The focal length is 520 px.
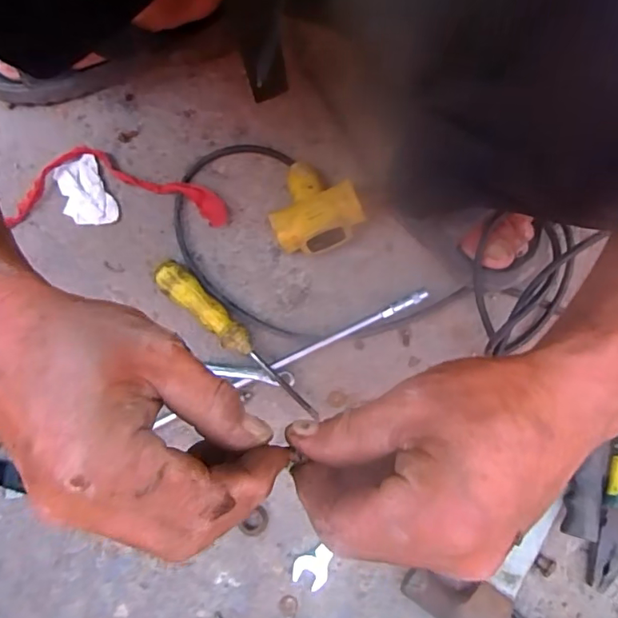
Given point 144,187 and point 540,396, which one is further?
point 144,187

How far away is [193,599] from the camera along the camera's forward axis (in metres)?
0.439

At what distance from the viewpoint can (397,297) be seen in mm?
499

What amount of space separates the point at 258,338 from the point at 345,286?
3.87 inches

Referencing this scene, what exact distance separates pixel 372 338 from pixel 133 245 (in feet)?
0.839

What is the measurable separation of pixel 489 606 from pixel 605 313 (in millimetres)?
292

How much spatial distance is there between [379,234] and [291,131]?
145 mm

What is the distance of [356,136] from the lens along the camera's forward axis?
53.6cm

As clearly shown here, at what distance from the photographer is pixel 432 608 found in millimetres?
402

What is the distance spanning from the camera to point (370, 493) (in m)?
0.197

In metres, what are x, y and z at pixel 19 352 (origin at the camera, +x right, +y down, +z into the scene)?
(-0.107, 0.016, 0.195)

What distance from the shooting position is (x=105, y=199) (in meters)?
0.531

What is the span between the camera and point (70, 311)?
0.208m

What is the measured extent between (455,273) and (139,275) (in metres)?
0.307

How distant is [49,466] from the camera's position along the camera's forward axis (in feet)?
0.586

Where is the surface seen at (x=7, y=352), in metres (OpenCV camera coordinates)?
(-0.112, 0.016, 0.196)

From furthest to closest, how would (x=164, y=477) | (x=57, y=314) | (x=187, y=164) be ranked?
1. (x=187, y=164)
2. (x=57, y=314)
3. (x=164, y=477)

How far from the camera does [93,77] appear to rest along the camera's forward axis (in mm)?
561

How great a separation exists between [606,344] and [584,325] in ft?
0.043

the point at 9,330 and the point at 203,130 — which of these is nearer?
the point at 9,330

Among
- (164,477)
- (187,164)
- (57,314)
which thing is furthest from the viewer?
(187,164)

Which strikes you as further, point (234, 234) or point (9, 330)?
point (234, 234)

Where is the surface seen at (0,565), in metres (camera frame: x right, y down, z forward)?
(-0.266, 0.222, 0.454)
